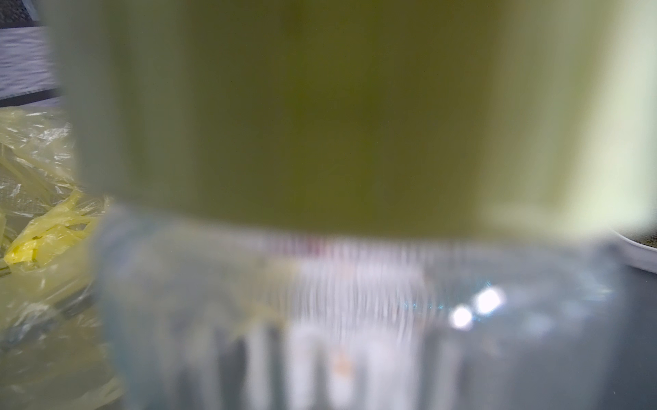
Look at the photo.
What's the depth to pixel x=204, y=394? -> 0.084 meters
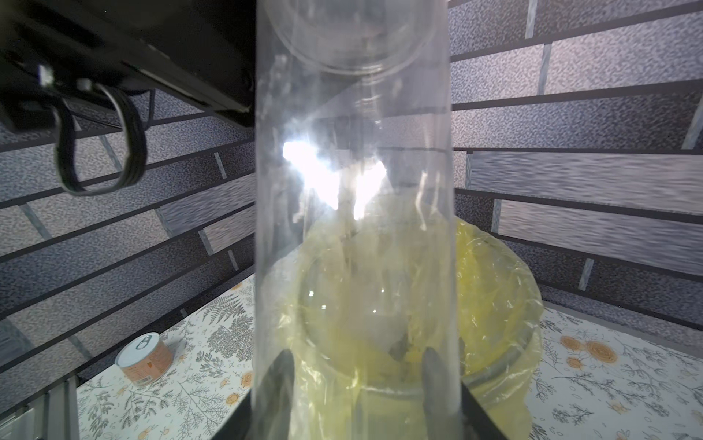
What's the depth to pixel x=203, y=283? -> 0.743 meters
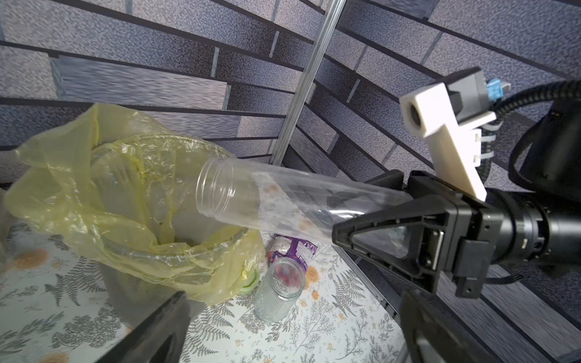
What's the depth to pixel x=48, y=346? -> 0.335 meters
